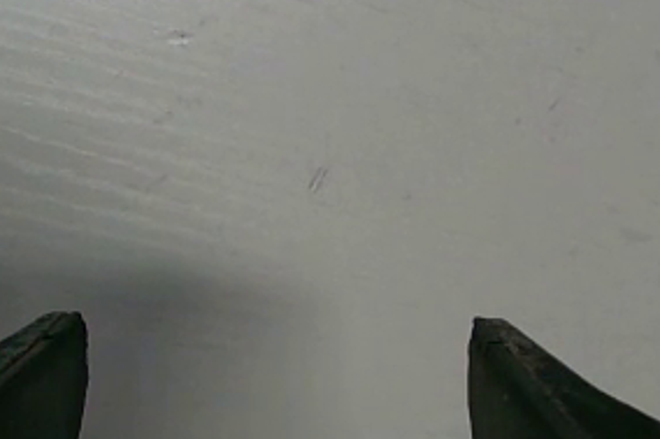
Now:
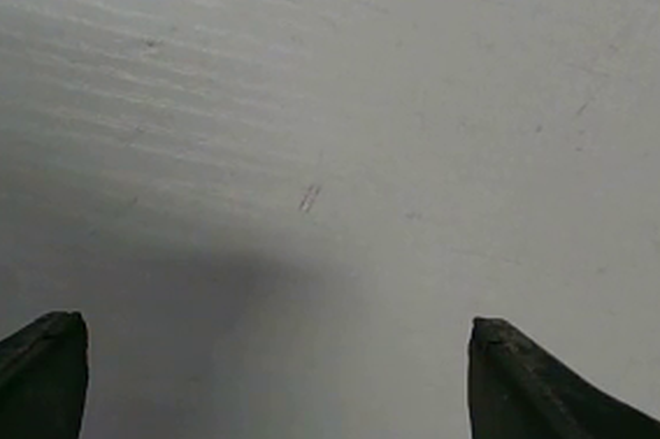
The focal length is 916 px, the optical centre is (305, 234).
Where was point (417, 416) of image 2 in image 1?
[411, 387]
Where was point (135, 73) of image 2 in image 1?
[168, 61]
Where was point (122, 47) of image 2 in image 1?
[157, 38]
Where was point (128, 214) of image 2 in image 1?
[158, 190]
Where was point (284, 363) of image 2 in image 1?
[293, 333]
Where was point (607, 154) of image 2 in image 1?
[577, 146]
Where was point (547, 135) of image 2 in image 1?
[524, 127]
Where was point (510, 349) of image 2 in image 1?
on the gripper
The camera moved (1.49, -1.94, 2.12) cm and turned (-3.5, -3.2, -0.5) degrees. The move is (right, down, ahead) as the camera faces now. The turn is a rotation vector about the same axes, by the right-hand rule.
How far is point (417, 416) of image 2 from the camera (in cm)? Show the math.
In image 1: (411, 387)
Lens distortion: small
Corrected for the turn = (411, 387) rotated by (3.5, 3.2, 0.5) degrees = (461, 332)
Shift in y = 332 - 416 = -84 px
Pixels from centre = 332 - 234 = 98 px
Depth = (focal length * move down - pixels from centre * move ahead) / shift = (916 * (-1.94) - 98 * 2.12) / (-84) = (-1777.04 - 207.76) / (-84) = -1984.8 / (-84) = 23.6 cm
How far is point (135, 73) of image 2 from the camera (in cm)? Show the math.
In image 1: (168, 61)
Lens distortion: small
Corrected for the turn = (168, 61) rotated by (3.5, 3.2, 0.5) degrees = (220, 3)
Shift in x = 220 - 135 = 85 px
Pixels from centre = 220 - 305 = -85 px
Depth = (focal length * move right - pixels from centre * move ahead) / shift = (916 * 1.49 - (-85) * 2.12) / 85 = (1364.84 - (-180.2)) / 85 = 1545.04 / 85 = 18.2 cm
